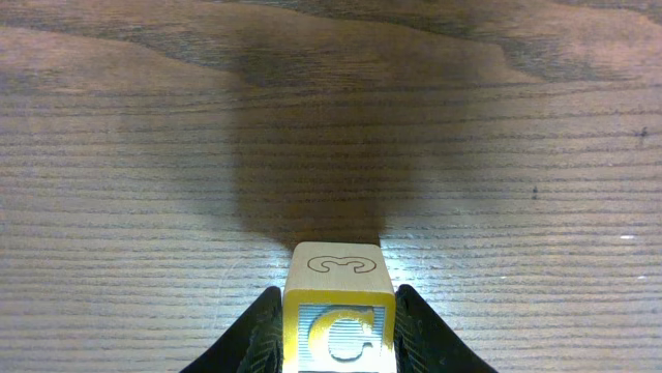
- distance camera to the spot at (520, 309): 0.12 m
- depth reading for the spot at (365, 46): 0.10 m
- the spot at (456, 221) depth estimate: 0.11 m
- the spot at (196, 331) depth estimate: 0.12 m
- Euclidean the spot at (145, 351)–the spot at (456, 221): 0.12 m
